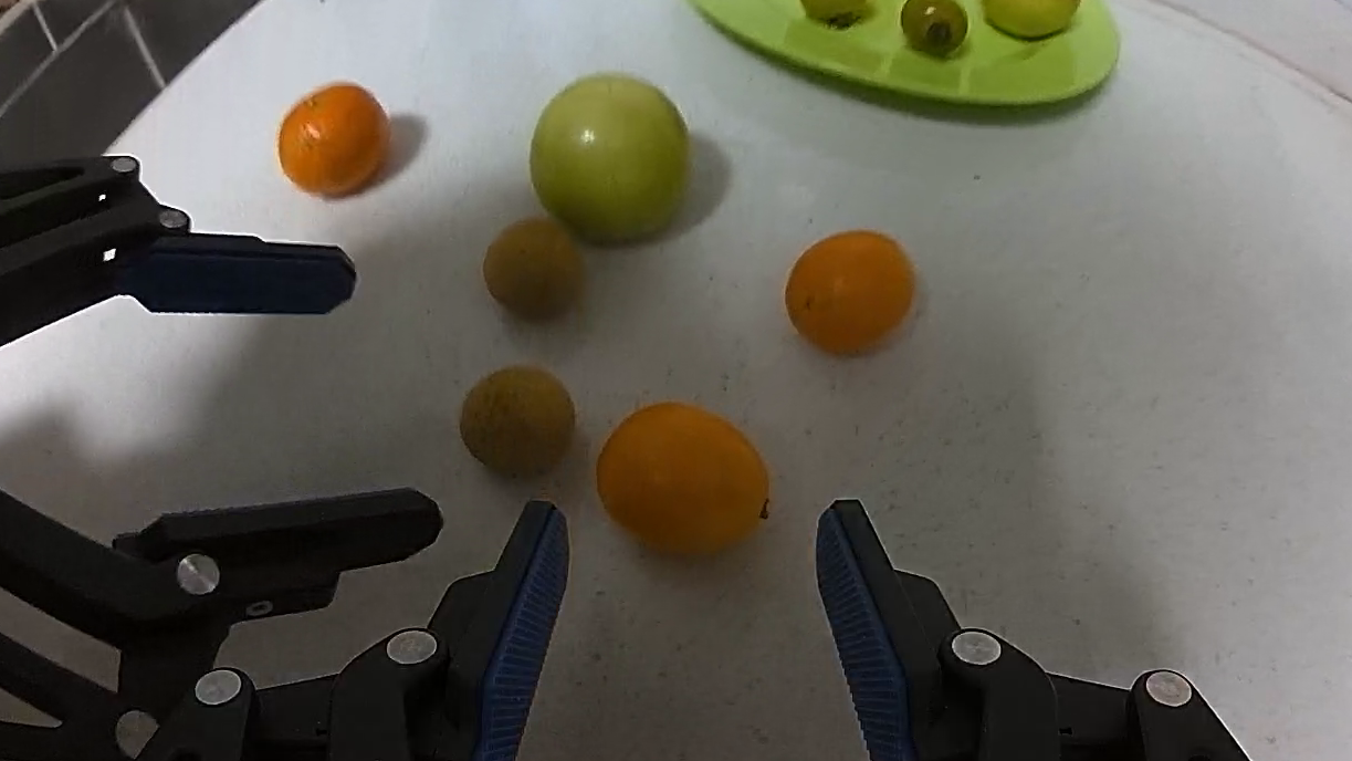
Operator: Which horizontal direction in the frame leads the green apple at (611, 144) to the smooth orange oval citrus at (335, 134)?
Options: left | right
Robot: left
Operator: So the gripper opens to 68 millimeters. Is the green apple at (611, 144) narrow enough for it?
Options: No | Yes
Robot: Yes
